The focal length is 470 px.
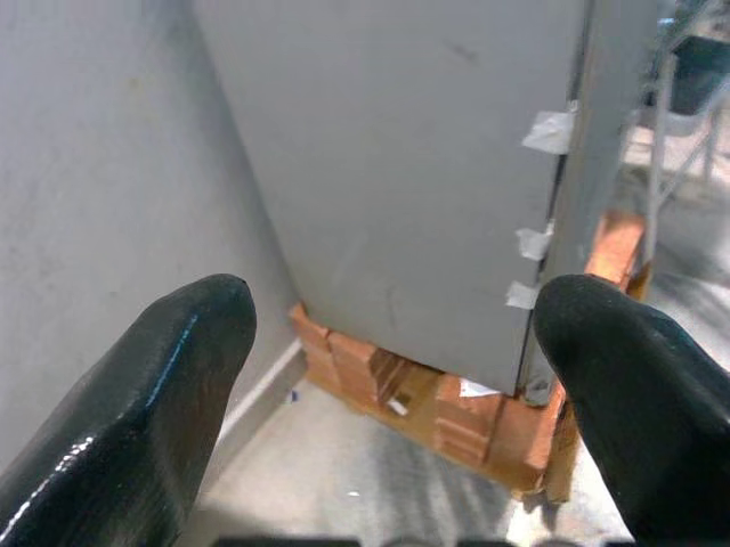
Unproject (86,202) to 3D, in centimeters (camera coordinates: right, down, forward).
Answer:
(-34.0, -8.5, 56.1)

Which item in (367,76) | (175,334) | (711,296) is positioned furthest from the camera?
(711,296)

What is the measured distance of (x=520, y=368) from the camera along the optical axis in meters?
0.644

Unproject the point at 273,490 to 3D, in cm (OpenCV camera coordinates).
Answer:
(-17.9, 41.1, 87.6)

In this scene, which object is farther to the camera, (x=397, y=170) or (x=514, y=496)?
(x=514, y=496)

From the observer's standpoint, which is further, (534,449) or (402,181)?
(534,449)

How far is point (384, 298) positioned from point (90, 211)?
0.400 m

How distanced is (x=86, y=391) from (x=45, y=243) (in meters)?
0.584

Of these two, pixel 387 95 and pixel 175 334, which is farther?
pixel 387 95

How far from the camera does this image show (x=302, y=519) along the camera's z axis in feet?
2.700

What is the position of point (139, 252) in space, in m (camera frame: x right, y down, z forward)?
(-0.313, -0.028, 0.638)

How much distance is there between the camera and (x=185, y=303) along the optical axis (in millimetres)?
79

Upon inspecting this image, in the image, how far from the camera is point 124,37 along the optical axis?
0.536 m

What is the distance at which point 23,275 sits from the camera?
0.531 meters

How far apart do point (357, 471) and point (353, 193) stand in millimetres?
554

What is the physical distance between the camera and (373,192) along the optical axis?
1.804 ft

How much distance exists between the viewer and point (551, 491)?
2.559ft

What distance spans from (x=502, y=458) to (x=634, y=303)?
0.805 metres

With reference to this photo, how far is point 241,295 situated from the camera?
0.316 feet

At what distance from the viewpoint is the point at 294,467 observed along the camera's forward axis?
0.896 meters

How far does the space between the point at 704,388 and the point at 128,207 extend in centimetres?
65.9

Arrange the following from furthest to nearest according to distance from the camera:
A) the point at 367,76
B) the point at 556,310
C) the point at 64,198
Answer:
the point at 64,198, the point at 367,76, the point at 556,310

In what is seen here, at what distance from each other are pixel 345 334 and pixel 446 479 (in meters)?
0.321
